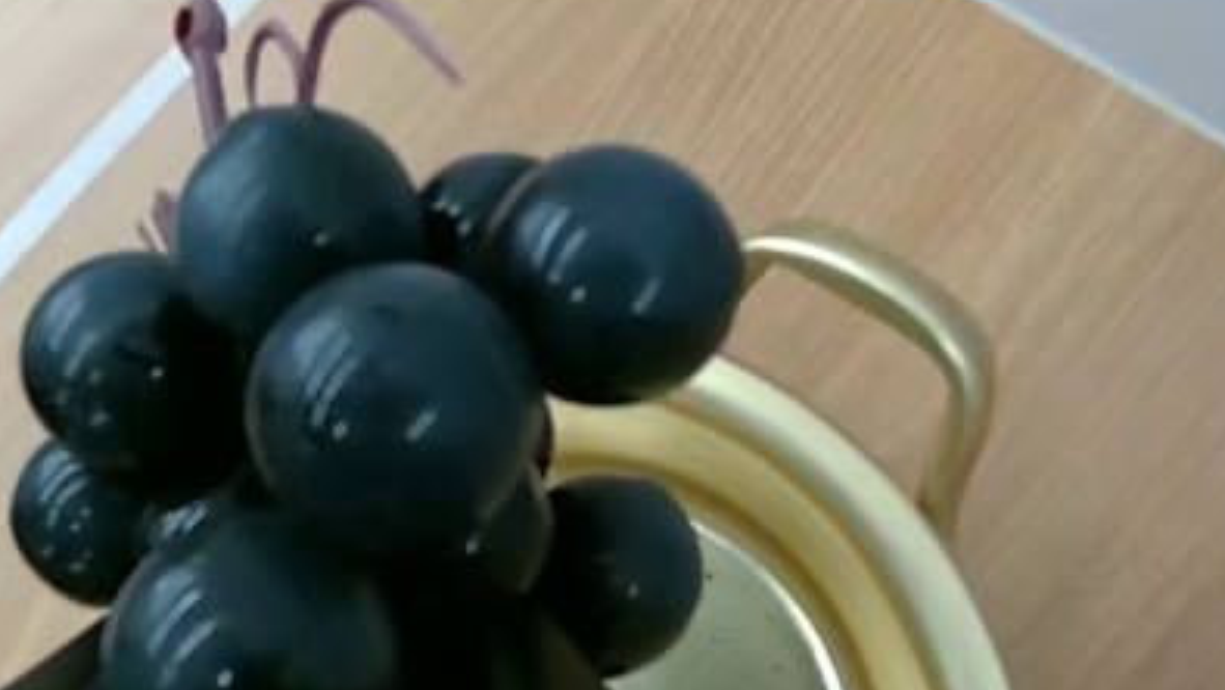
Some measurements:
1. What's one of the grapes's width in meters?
0.023
